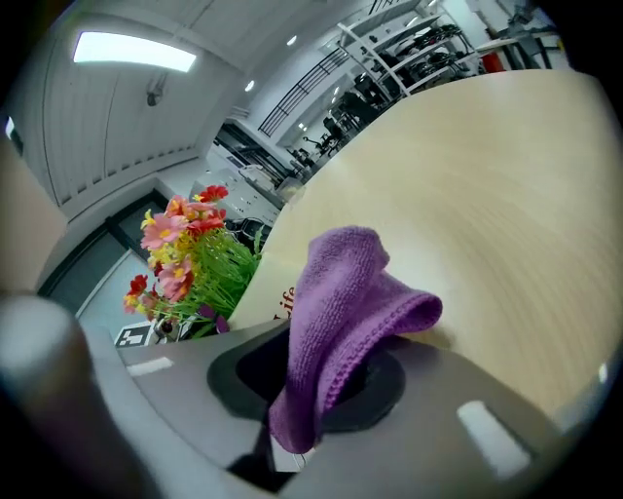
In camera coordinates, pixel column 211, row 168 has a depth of 2.7 meters.
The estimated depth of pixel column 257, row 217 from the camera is 2.2 meters.
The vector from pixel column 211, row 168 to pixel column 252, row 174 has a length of 0.9 meters.
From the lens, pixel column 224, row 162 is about 3.1 meters away.
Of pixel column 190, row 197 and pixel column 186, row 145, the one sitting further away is pixel column 186, row 145.
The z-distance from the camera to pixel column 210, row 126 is 2.1 meters.
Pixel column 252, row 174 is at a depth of 3.1 meters.
